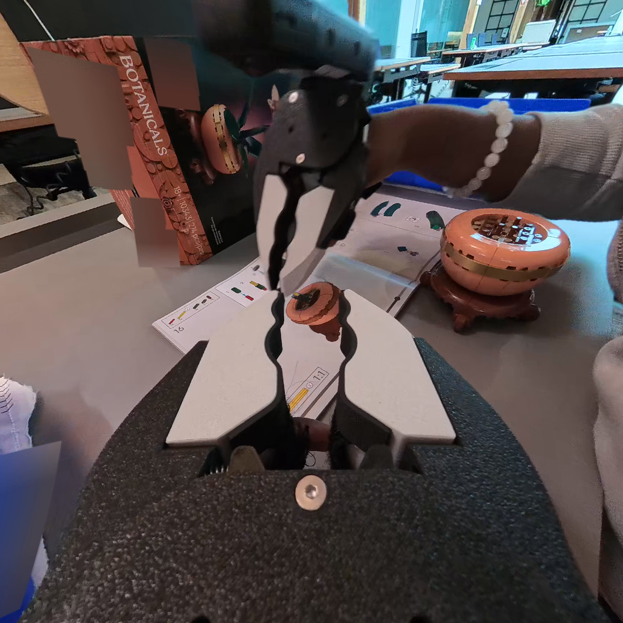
Prompt: The booklet near [371, 269] farther than the white cloth near [13, 411] by, in cm? A rough figure will do. Just the number.
Response: 10

Prompt: How far does the grey table near [84, 320] lie from the point of view of this shot, in cm? A rough figure will do. Just the number.
Response: 25

Prompt: What's the camera's distance to the spot at pixel [305, 453], in cm? A rough figure will do. Just the number.
Response: 15

Prompt: If I'm looking through this camera, how far away is the spot at pixel [459, 47], in cm? A rough figure will do. Just the number.
Response: 500

Prompt: what is distance of the spot at pixel [296, 414] to the camera
Give it in cm. A rough figure will do. Just the number.
Response: 17

Prompt: Compute the depth of the spot at pixel [437, 598] in camera coordinates. Give it in cm. A rough figure will do. Just the number.
Response: 4

Prompt: farther from camera: the spot at pixel [198, 509] or the spot at pixel [138, 294]?
Response: spot at pixel [138, 294]

Prompt: how far away is the spot at pixel [435, 199] from the camera in this shot
Give it in cm. A rough figure will do. Just the number.
Response: 41

